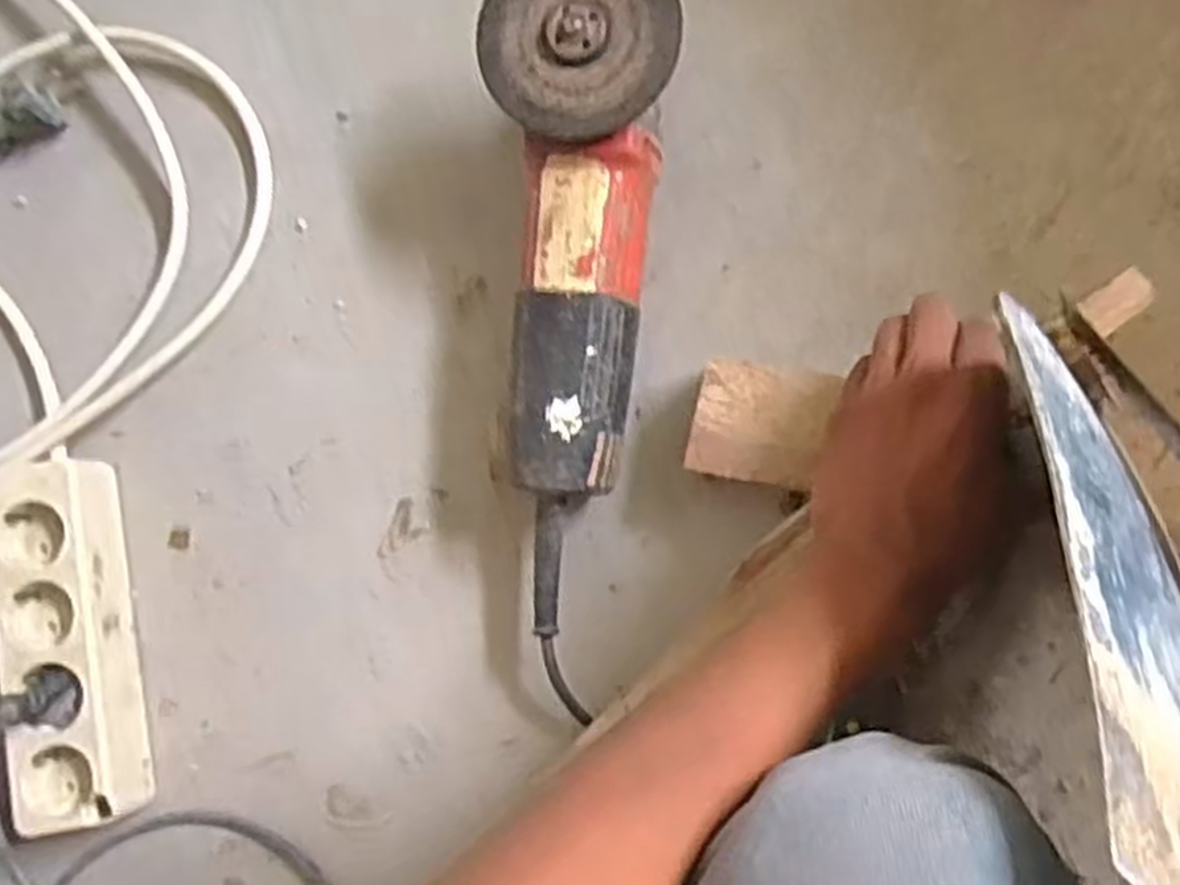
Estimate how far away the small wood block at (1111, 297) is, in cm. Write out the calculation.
Edges: (1088, 322), (1148, 278)
Physical size ≈ 3.1 cm
Size in the image = √((1148 − 1088)² + (322 − 278)²) = 74 px
Focal length ≈ 1000 px
Depth = focal length × physical size / size in the image = 1000 × 3.1 / 74 = 41.9 cm
